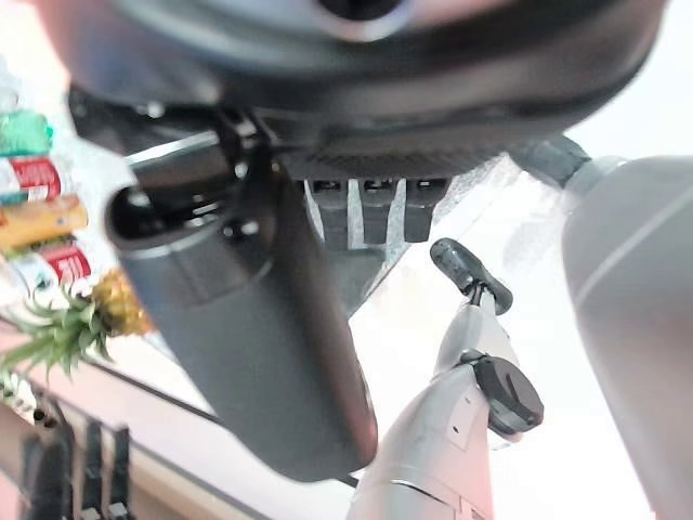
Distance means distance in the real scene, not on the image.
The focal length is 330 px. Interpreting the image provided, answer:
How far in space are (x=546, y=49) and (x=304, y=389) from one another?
0.219 ft

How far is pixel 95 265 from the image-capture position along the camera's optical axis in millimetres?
505

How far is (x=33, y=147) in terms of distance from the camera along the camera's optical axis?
0.44 m

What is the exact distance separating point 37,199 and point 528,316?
2.705 feet

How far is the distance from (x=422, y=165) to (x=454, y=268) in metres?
0.60

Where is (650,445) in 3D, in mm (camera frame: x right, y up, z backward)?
(110, -63, -116)

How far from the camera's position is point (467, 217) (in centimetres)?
63.1

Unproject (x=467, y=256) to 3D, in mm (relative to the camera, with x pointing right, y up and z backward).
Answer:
(241, 28, -641)

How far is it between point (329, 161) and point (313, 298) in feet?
0.09

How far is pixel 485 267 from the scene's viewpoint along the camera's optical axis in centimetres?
65.0

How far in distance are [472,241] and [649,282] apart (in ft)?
1.64

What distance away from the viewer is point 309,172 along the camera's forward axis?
0.07 metres

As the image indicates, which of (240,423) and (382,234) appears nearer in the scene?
(240,423)

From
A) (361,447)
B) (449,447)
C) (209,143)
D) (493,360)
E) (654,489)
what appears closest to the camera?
(209,143)

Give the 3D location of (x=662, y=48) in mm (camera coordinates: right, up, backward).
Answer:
(413, 289, -413)

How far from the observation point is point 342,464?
7.9 centimetres

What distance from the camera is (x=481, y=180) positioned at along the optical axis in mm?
597

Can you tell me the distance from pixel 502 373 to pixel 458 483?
0.14 metres

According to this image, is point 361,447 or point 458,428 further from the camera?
point 458,428

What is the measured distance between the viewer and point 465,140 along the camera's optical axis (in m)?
0.06

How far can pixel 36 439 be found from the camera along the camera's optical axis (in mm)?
250

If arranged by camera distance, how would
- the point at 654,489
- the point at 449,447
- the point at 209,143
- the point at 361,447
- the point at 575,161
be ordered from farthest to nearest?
1. the point at 575,161
2. the point at 449,447
3. the point at 654,489
4. the point at 361,447
5. the point at 209,143

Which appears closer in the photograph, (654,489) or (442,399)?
(654,489)
